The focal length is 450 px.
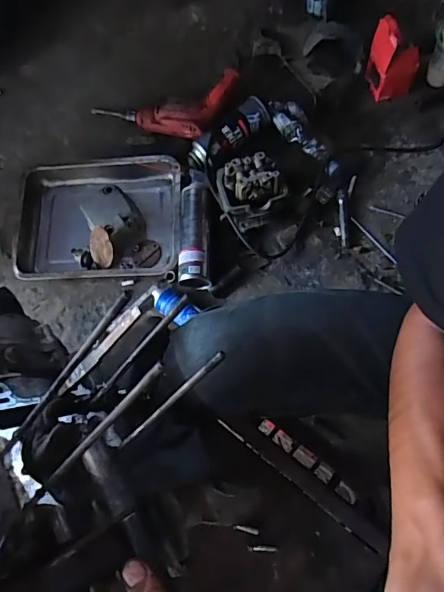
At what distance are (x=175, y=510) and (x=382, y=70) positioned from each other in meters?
0.897

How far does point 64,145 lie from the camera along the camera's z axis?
1105 millimetres

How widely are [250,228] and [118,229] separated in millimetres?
270

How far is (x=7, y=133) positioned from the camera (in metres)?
1.118

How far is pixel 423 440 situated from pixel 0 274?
0.917m

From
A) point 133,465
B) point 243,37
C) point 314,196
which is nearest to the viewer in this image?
point 133,465

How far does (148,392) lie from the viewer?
1.469ft

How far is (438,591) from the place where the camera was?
24.6 cm

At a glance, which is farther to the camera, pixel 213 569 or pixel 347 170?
pixel 347 170

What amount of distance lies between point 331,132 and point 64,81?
2.188 feet

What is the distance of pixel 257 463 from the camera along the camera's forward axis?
50.7cm

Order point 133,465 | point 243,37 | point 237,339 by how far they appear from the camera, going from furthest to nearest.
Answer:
1. point 243,37
2. point 237,339
3. point 133,465

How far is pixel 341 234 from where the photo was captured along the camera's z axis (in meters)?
0.892

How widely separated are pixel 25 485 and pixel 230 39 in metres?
1.069

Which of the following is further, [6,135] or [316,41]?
[6,135]

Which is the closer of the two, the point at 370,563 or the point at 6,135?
the point at 370,563

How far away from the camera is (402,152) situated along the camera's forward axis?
3.052 ft

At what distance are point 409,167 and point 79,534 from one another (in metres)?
0.883

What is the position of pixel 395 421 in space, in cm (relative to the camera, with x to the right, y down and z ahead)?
(14.4, 10.5, 35.6)

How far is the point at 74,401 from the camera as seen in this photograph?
41.1 centimetres

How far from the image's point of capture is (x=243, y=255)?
3.001 feet

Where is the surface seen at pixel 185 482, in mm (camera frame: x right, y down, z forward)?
(-32, 165, 387)

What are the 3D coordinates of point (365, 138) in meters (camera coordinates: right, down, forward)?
(0.304, -0.329, 0.950)
